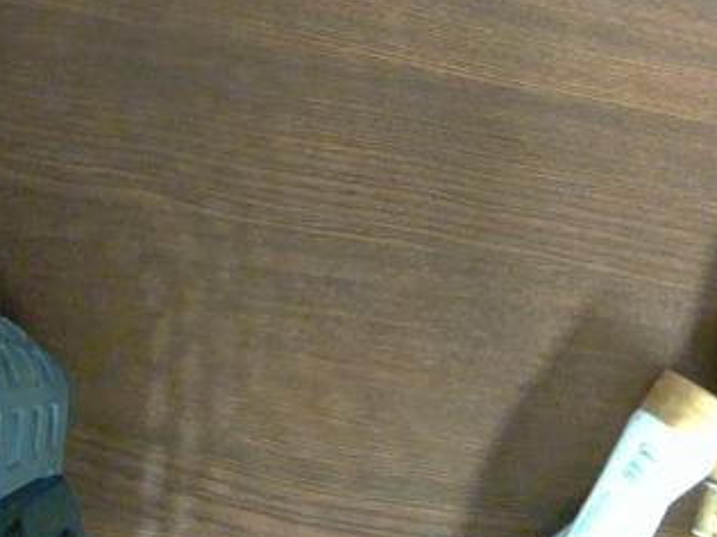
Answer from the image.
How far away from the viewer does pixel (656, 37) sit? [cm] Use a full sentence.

In camera coordinates, pixel (656, 37) has a depth of 43.7cm.

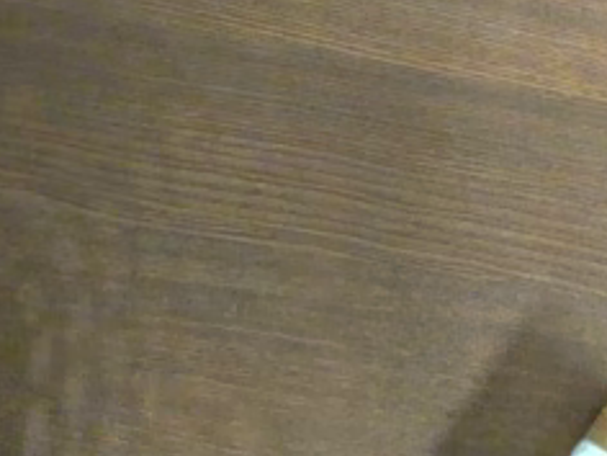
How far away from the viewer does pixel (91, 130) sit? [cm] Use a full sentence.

In camera coordinates, pixel (91, 130) has a depth of 43.9cm.

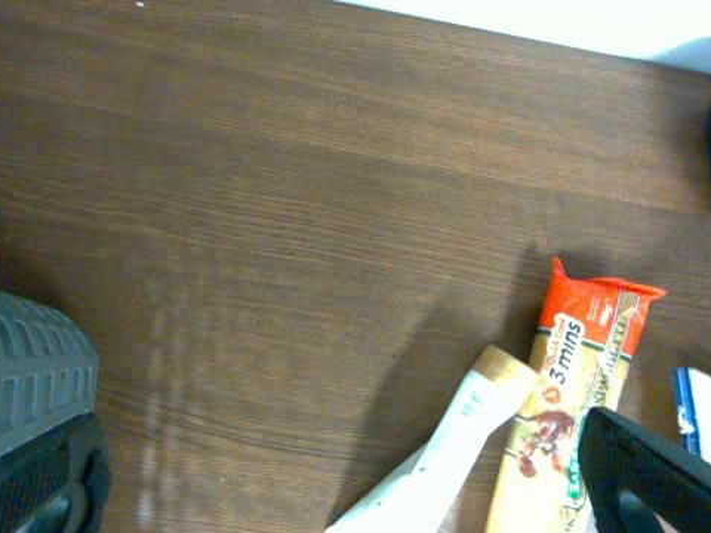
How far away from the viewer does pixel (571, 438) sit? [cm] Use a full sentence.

In camera coordinates, pixel (571, 438) has a depth of 39.5cm.

